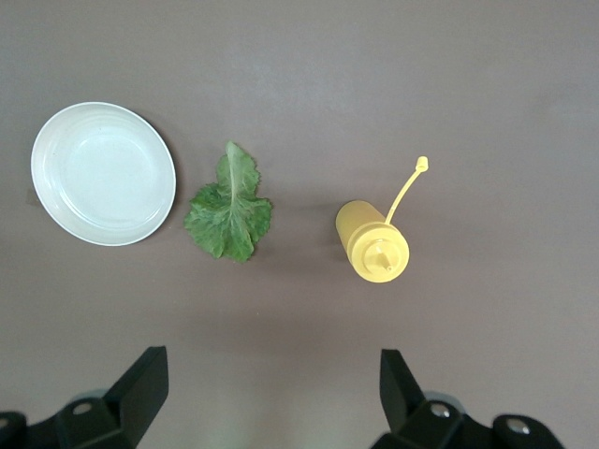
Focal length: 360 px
1. If motion from the yellow squeeze bottle at pixel (377, 250)'s position to the leaf's position continued one more equal step, would it end up to the left or right of the leaf?
left
2. Which way would a fan aimed from the leaf at the yellow squeeze bottle at pixel (377, 250) push the air, right or left as seen by the camera?
right
